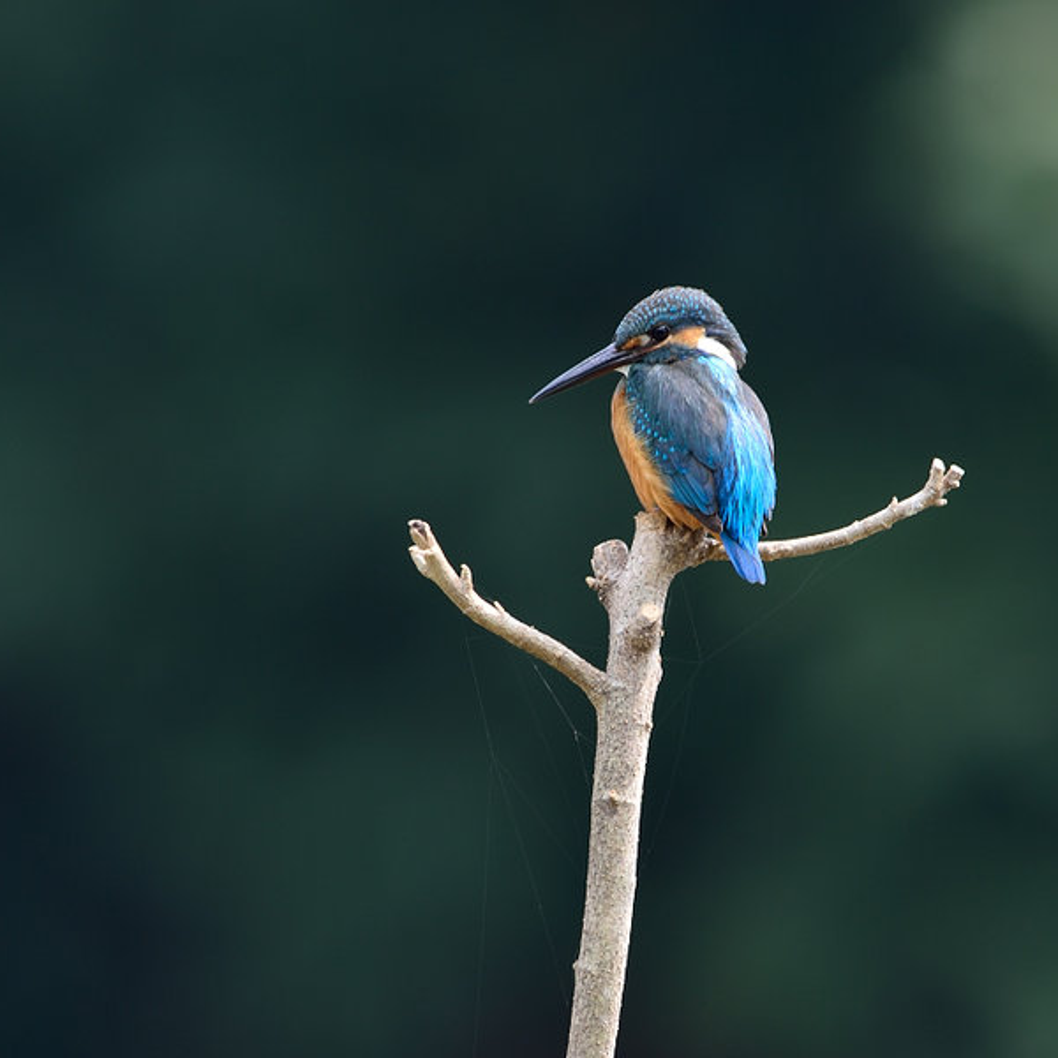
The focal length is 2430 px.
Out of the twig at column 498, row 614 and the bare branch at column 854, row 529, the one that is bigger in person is the bare branch.
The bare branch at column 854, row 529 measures 9 millimetres across.
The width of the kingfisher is 69 millimetres.
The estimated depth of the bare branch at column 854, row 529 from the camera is 1085 millimetres.
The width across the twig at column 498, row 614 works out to 11 millimetres.
